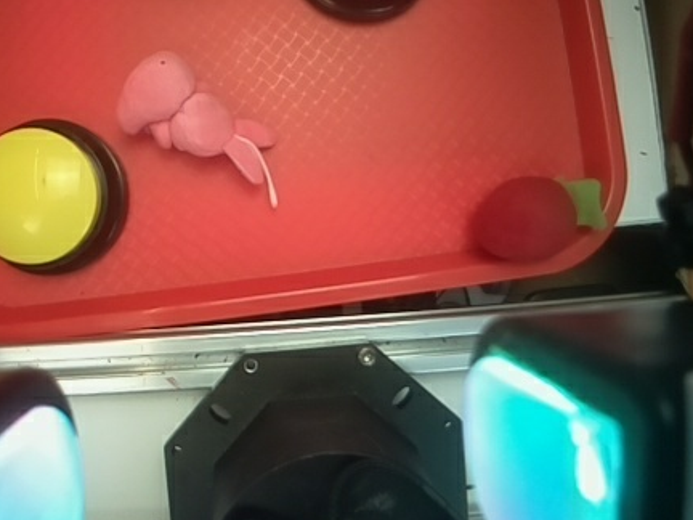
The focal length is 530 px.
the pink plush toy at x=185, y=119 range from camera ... 27 centimeters
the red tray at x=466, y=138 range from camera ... 30 centimeters
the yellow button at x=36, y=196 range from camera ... 26 centimeters
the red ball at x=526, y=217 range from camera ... 27 centimeters
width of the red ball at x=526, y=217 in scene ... 5 centimeters
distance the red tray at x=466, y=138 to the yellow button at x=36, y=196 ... 24 centimeters
